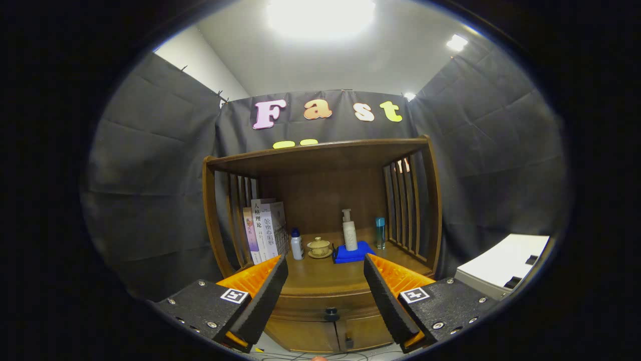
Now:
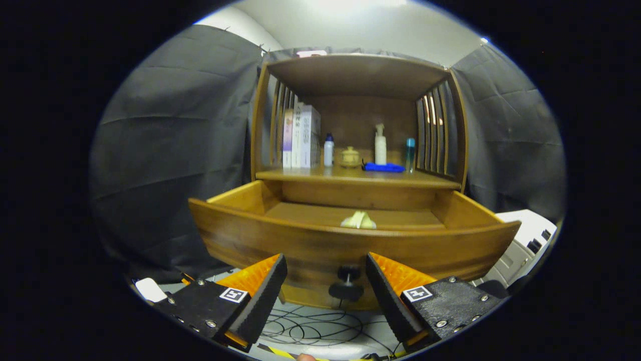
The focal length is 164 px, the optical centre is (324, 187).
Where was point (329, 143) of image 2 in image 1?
[296, 239]
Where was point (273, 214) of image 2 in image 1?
hidden
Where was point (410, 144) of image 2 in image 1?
[380, 224]
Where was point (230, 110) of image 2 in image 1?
[191, 181]
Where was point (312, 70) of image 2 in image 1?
[264, 161]
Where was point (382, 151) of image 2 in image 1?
[351, 237]
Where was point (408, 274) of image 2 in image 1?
on the gripper
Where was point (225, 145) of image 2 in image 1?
[193, 222]
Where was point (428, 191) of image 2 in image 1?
hidden
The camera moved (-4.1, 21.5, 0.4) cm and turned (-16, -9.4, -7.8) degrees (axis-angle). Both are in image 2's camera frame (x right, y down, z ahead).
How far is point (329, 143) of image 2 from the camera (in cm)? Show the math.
Match in image 1: (296, 239)
Lens distortion: too large to triangulate
Depth ≈ 56.7 cm
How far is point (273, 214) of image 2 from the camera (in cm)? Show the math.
Match in image 1: hidden, so can't triangulate
Depth ≈ 41.1 cm
